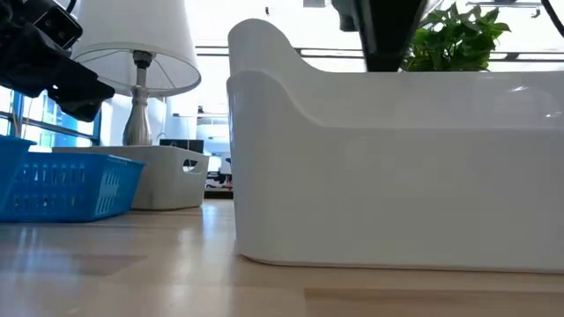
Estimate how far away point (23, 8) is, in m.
0.330
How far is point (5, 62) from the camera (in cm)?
28.3
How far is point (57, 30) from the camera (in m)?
0.354
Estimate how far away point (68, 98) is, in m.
0.349
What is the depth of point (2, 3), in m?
0.273
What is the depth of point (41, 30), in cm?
33.9
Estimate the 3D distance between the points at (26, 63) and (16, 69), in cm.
1.2
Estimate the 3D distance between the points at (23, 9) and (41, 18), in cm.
2.1
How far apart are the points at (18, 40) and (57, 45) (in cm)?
8.1
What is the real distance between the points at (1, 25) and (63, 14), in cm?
6.2
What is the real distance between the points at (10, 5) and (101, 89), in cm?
16.2
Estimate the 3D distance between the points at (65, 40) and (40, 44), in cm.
7.4
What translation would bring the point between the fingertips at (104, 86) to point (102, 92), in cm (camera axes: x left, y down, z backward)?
1.0, 0.4, -1.4
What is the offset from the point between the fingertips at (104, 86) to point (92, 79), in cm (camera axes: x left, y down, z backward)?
0.2, -0.3, 1.8
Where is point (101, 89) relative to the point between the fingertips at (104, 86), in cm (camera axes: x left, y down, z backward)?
1.2, 0.0, -1.5
